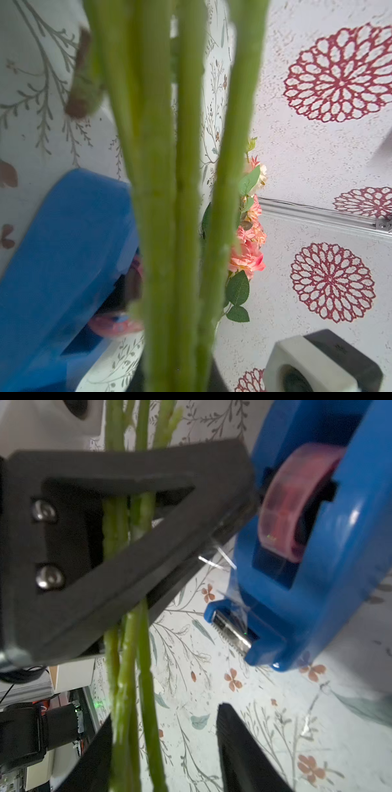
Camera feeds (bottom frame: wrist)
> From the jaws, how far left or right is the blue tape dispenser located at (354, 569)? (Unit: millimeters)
63 mm to the right
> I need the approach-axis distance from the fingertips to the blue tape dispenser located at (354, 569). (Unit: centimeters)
1.0 cm
